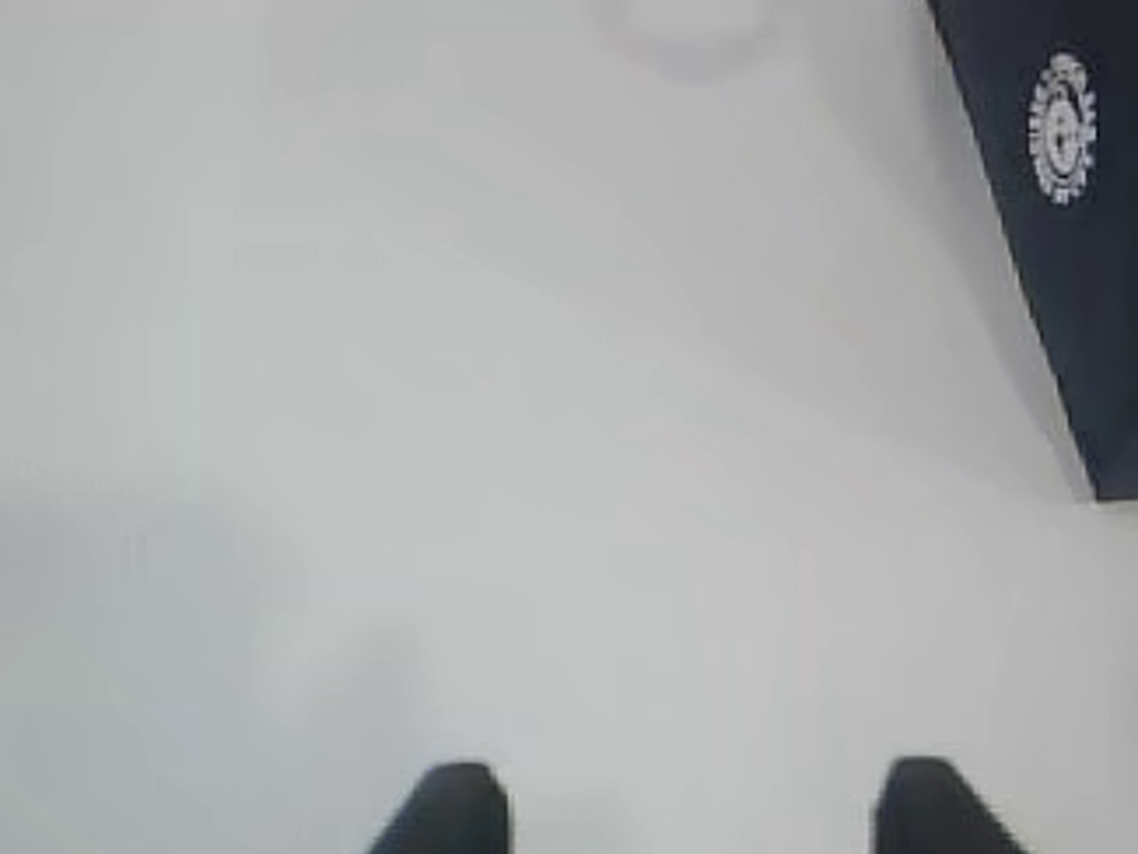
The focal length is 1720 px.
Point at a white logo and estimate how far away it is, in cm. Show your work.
Position in the image: (1059, 134)
Endpoints: (1062, 54), (1062, 204)
Size in the image = 204 − 54 = 150 px
Real size ≈ 3.5 cm
Depth = focal length × real size / size in the image = 1720 × 3.5 / 150 = 40.1 cm
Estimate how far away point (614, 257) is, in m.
0.482
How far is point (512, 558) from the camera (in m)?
0.423
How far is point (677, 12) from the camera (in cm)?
54.4
